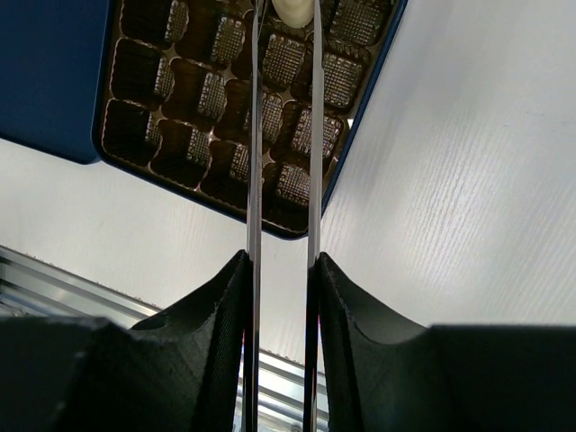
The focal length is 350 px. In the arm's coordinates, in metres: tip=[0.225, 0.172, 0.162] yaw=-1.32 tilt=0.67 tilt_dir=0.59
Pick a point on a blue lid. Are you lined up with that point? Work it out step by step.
Blue lid: at (52, 40)
Spot straight below the gripper: (331, 194)
Error right in the picture ≈ -0.252 m
Error up in the picture ≈ 0.127 m
Picture right, in the arm's axes = (cos(yaw), sin(yaw)) = (cos(-1.32), sin(-1.32)) = (0.248, -0.969)
Picture up, in the arm's axes = (-sin(yaw), cos(yaw)) = (0.969, 0.248)
Move = error right · picture right + error up · picture up = -0.252 · (0.248, -0.969) + 0.127 · (0.969, 0.248) = (0.061, 0.276) m
New position = tip + move = (0.225, 0.172) + (0.061, 0.276) = (0.286, 0.448) m
Distance to move = √(0.061² + 0.276²) = 0.283 m
Lined up (within 0.02 m)? 0.283 ≥ 0.02, so no
